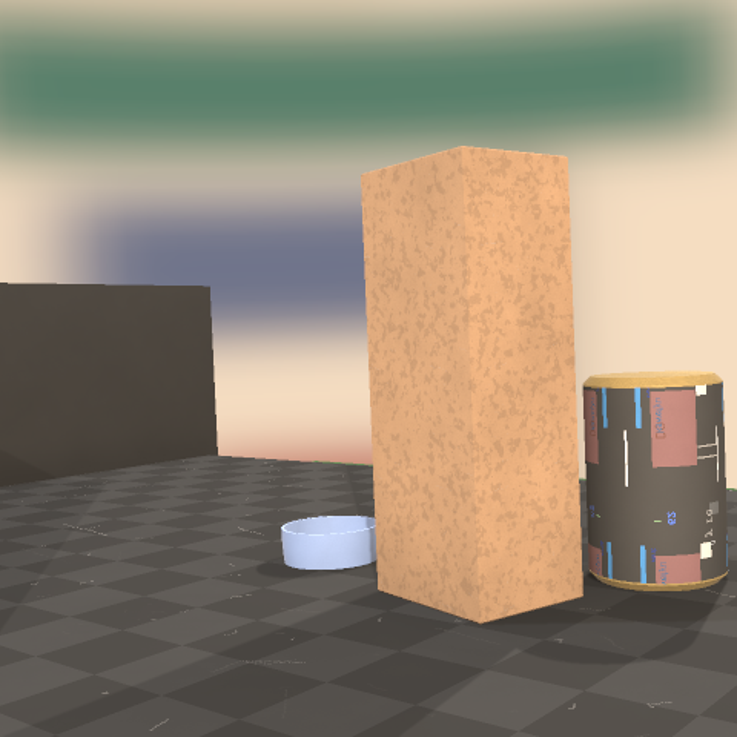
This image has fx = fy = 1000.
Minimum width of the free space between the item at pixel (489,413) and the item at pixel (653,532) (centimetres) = 2.3 cm
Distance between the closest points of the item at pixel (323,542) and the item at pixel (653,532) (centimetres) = 13.2 cm
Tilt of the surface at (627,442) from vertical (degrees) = 0 deg
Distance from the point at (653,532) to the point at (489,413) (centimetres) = 11.3 cm
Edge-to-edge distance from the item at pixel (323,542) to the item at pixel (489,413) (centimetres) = 5.6 cm
